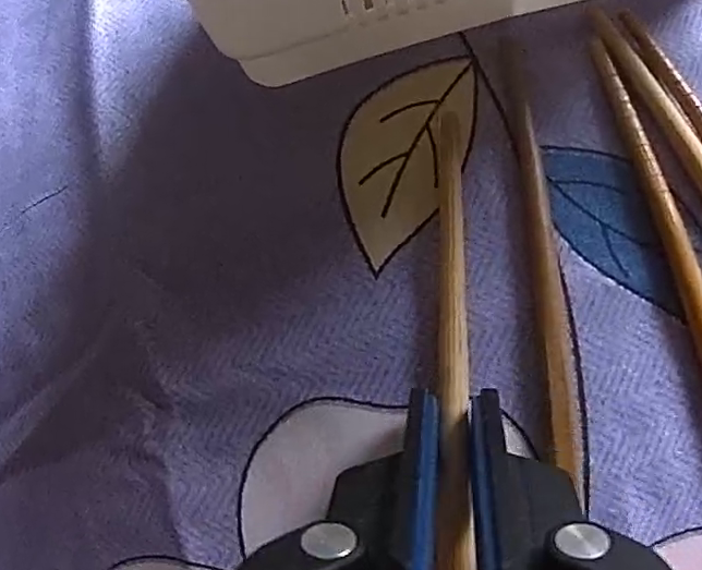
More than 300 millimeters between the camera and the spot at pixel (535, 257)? No
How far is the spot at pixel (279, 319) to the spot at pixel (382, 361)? ~24 millimeters
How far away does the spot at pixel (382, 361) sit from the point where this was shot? ~137 millimeters
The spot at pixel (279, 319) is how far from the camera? ~143 millimeters
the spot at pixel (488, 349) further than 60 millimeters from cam Yes
